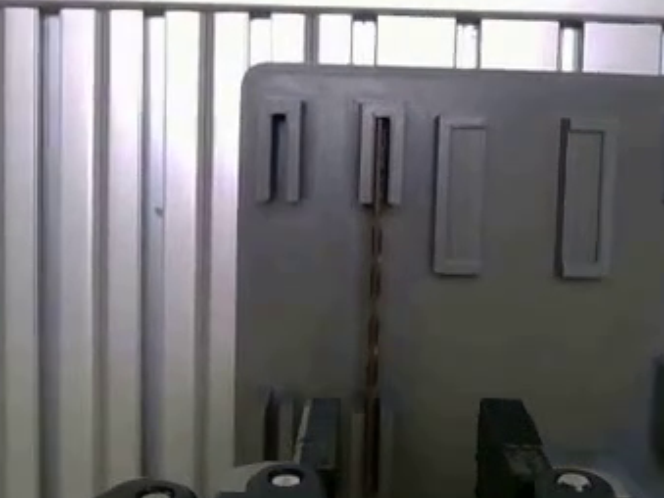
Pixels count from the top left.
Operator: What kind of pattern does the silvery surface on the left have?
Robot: It has straight parallel ridges and grooves running up and down the picture.
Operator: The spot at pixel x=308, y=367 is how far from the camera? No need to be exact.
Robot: 0.30 meters, roughly.
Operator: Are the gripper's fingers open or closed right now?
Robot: They look open.
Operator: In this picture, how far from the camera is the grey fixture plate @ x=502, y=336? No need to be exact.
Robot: I'd say 0.29 meters.
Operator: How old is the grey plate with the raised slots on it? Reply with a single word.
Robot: Unknown
